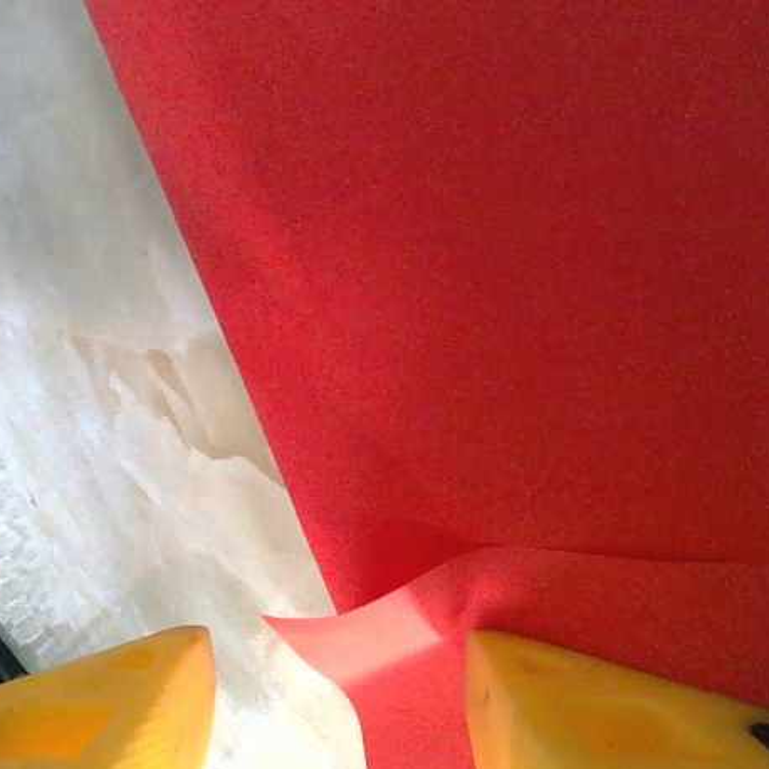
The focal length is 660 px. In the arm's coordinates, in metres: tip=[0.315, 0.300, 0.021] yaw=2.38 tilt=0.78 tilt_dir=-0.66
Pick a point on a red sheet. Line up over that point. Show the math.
Red sheet: at (541, 261)
Where the gripper would land: (402, 619)
Offset right in the picture ≈ 0.013 m
Offset up in the picture ≈ 0.058 m
Picture right, in the arm's axes = (cos(yaw), sin(yaw)) = (cos(2.38), sin(2.38)) = (-0.724, 0.690)
Picture up, in the arm's axes = (-sin(yaw), cos(yaw)) = (-0.690, -0.724)
Move = offset right * picture right + offset up * picture up = 0.013 * (-0.724, 0.690) + 0.058 * (-0.690, -0.724) = (-0.049, -0.033) m
Target = tip + move = (0.315, 0.300) + (-0.049, -0.033) = (0.266, 0.267) m
Distance to move = sqrt((-0.049)^2 + (-0.033)^2) = 0.059 m
Already lined up (within 0.02 m)? 0.059 >= 0.02, so no
